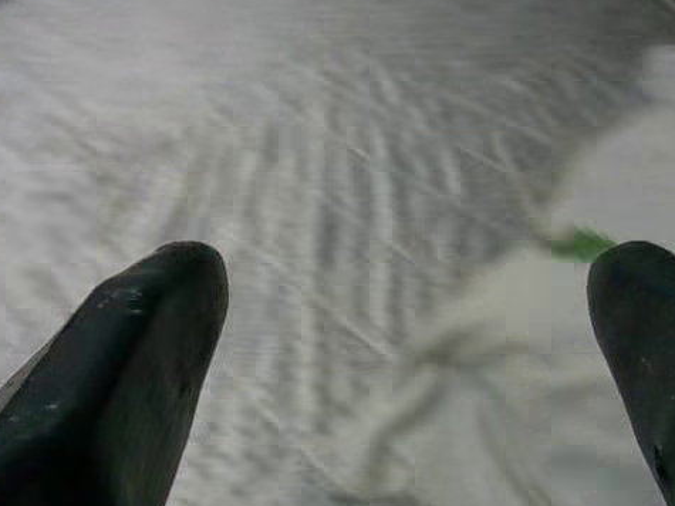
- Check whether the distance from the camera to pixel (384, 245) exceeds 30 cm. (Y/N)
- Y
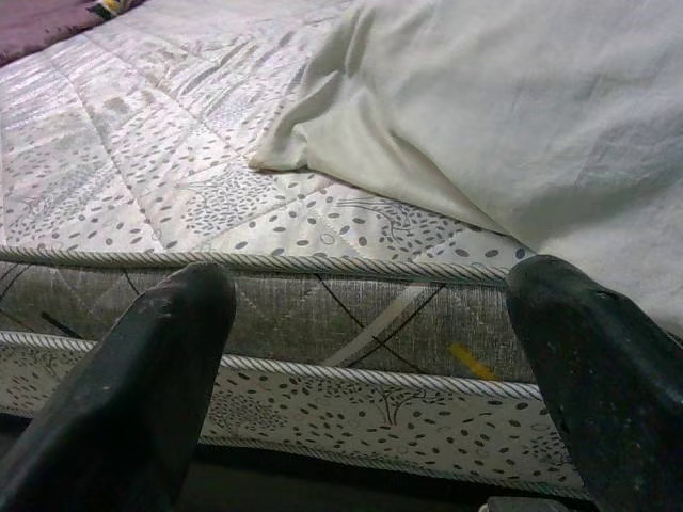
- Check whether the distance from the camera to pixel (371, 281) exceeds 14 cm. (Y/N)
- Y
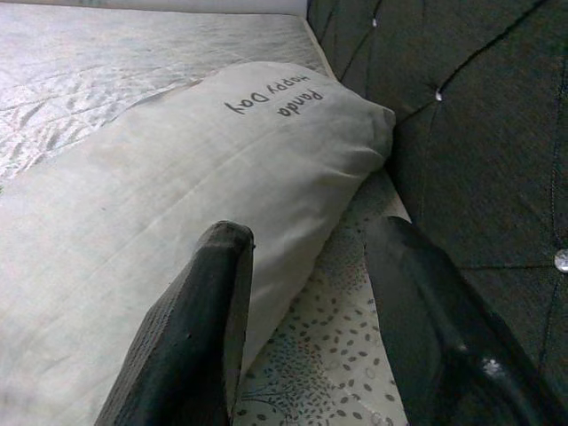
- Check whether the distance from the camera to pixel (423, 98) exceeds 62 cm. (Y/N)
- N
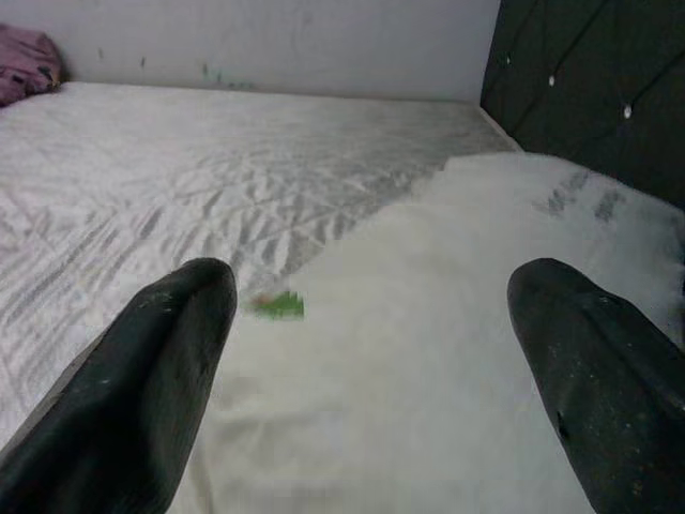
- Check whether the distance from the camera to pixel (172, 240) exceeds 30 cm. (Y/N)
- Y
